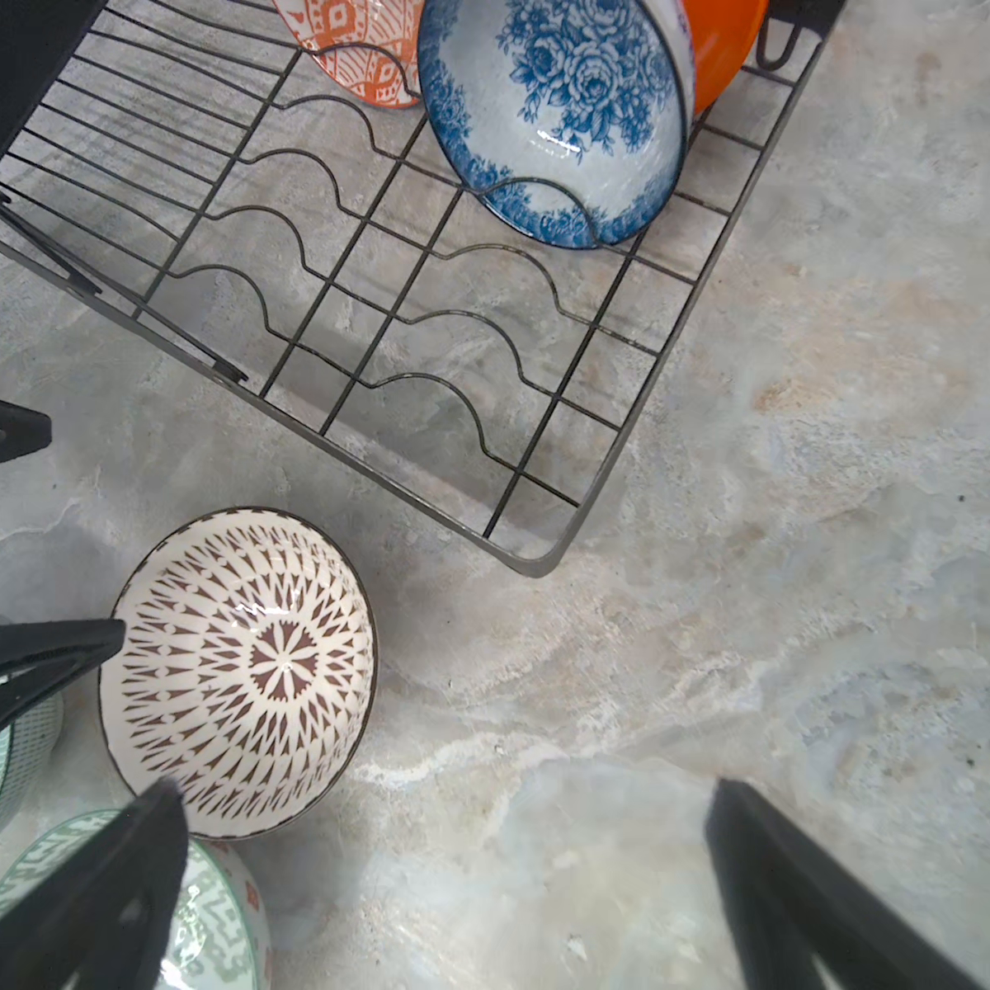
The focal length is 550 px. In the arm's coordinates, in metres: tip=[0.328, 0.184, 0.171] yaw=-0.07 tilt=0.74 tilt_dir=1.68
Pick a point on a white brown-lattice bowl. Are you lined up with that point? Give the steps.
White brown-lattice bowl: pixel (238, 668)
Spot straight below the gripper: (501, 711)
Offset right in the picture: about -0.119 m
Offset up in the picture: about 0.019 m
Picture right, in the arm's axes = (cos(yaw), sin(yaw)) = (cos(-0.07), sin(-0.07)) = (0.998, -0.070)
Picture up, in the arm's axes = (-sin(yaw), cos(yaw)) = (0.070, 0.998)
Move = offset right * picture right + offset up * picture up = -0.119 * (0.998, -0.070) + 0.019 * (0.070, 0.998) = (-0.117, 0.027) m
New position = tip + move = (0.328, 0.184) + (-0.117, 0.027) = (0.211, 0.211) m
Distance to move = sqrt((-0.117)^2 + 0.027^2) = 0.120 m
Lined up (within 0.02 m)? 0.120 >= 0.02, so no
